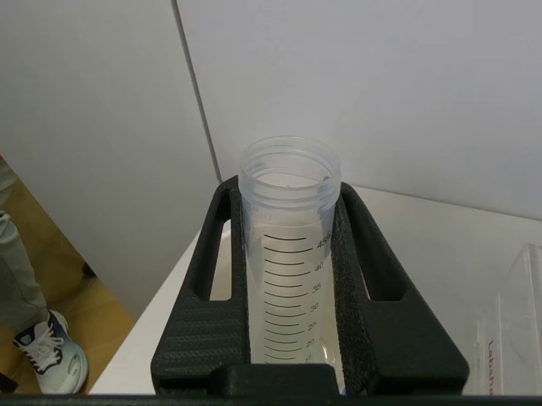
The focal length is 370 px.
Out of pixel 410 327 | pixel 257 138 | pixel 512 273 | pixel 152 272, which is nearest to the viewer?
pixel 410 327

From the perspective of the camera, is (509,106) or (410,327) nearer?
(410,327)

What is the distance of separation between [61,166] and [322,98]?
1.399ft

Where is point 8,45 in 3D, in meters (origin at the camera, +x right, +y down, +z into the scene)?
(-0.268, -0.161, 0.354)

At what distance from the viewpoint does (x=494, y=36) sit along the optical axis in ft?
0.651

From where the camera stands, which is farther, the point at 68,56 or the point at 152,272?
the point at 152,272

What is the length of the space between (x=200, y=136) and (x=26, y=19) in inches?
7.42

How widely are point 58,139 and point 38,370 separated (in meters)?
0.796

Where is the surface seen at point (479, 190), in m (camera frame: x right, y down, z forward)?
(0.151, -0.009, 0.270)

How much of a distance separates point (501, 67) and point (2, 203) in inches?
36.50

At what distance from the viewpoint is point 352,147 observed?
0.283 meters

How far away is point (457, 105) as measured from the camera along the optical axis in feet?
0.760

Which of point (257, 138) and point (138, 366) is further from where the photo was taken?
point (257, 138)

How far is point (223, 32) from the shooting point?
25.1 centimetres

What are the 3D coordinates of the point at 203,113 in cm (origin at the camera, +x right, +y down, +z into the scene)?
(-6.0, -7.9, 31.8)

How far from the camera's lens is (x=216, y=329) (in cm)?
7.2

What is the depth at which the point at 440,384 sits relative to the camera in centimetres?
6.5

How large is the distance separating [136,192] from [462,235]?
0.381 metres

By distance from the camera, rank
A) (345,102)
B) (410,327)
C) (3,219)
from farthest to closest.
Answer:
(3,219) → (345,102) → (410,327)

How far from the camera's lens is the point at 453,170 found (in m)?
0.266

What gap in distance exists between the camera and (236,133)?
1.038ft

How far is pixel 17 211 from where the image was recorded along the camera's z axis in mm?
1460

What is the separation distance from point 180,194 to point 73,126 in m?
0.153
